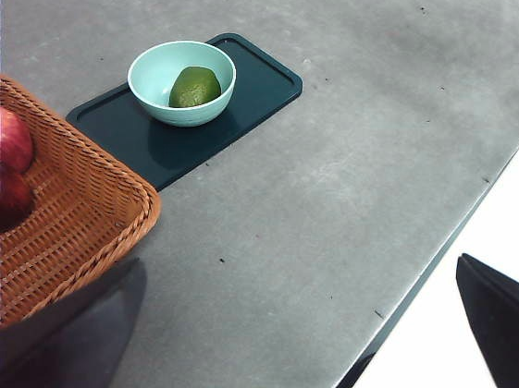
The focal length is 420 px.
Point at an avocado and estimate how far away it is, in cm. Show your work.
Position in the image: (195, 85)
Endpoints: (172, 87), (219, 87)
Apparent size = 219 - 172 = 47 px
Physical size ≈ 5.6 cm
Distance = focal length · physical size / apparent size = 420 · 5.6 / 47 = 50.0 cm
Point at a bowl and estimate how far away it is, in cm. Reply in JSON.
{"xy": [153, 68], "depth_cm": 51.7}
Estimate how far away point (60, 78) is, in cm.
55.5
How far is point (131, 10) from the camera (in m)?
0.656
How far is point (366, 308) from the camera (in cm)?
39.8
